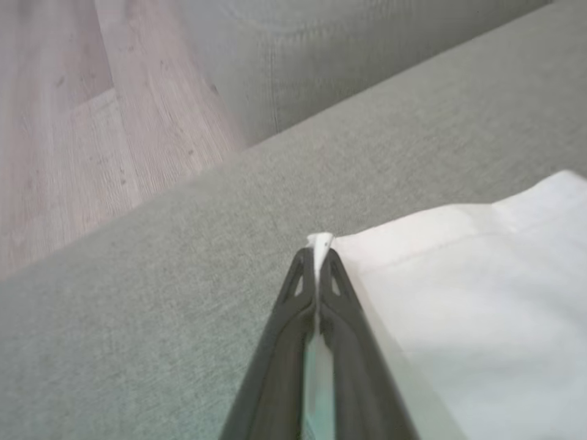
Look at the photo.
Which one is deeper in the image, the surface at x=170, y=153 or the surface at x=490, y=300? surface at x=170, y=153
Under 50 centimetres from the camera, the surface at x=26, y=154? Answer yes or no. no
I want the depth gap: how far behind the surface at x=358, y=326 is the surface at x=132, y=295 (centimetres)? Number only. 7.4
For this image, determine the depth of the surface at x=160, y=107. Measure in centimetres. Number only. 77.1
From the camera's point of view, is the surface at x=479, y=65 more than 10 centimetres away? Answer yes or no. yes
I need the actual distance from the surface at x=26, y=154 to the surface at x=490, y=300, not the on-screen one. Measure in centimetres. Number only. 102.9
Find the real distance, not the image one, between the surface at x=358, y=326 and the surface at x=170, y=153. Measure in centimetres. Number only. 71.4
